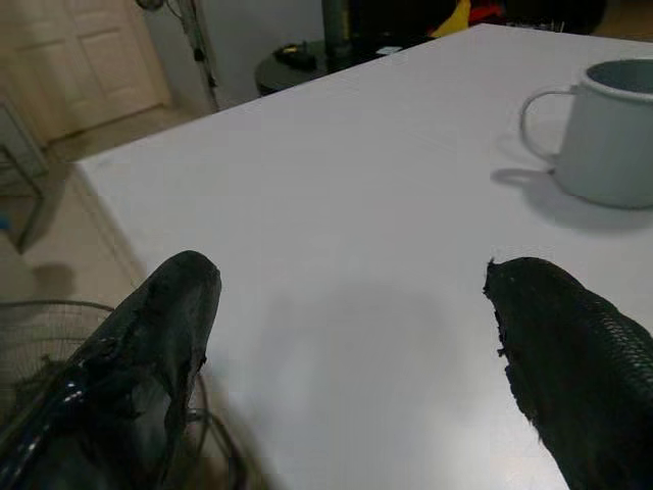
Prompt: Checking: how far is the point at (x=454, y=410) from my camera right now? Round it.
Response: 19 centimetres

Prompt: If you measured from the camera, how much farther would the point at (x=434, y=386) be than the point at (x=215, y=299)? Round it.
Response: 9 centimetres

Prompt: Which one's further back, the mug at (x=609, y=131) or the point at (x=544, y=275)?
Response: the mug at (x=609, y=131)

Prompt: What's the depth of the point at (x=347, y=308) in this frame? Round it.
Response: 24 centimetres

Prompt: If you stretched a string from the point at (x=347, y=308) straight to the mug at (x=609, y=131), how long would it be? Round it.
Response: 20 centimetres

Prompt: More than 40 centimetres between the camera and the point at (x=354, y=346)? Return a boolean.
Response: false

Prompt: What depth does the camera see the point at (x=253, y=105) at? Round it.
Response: 52 centimetres

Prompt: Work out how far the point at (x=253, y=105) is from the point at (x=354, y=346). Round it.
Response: 39 centimetres

